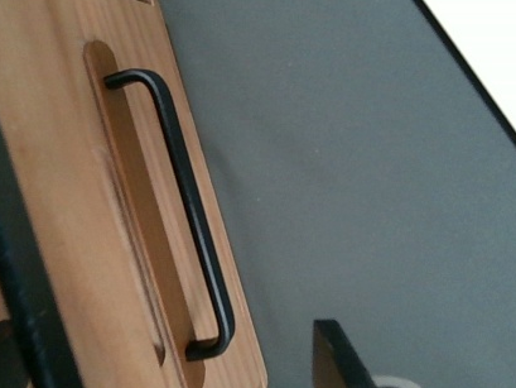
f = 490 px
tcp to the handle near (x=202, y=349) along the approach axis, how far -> Something like 115 millimetres.
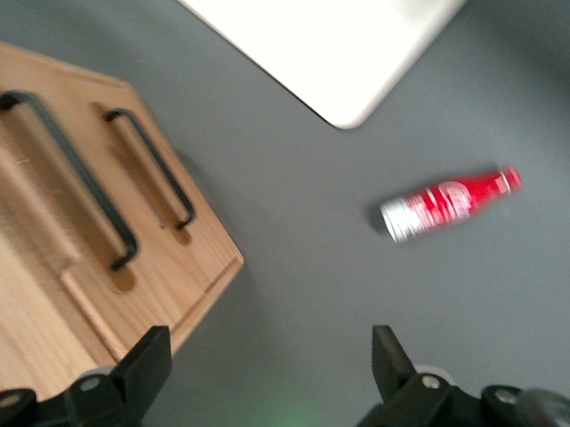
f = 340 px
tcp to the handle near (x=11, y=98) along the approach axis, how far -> Something like 137 millimetres.
